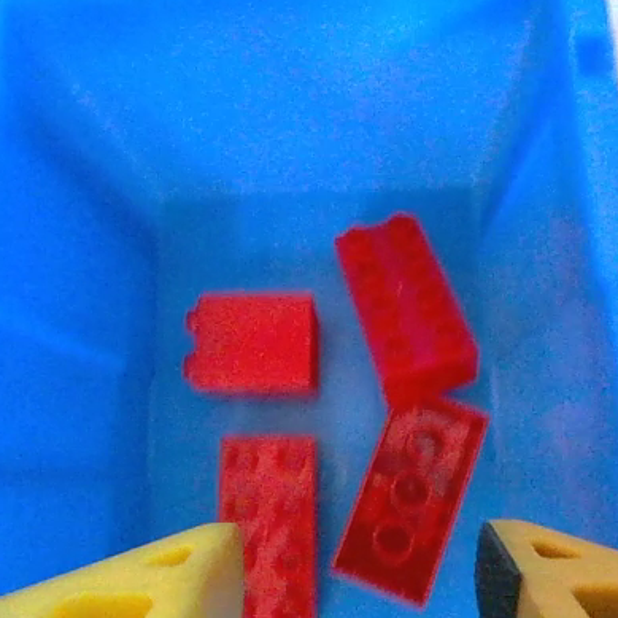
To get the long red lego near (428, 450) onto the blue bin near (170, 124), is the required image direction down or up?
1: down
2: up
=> 2
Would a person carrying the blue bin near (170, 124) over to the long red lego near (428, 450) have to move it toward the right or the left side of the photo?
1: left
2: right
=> 2
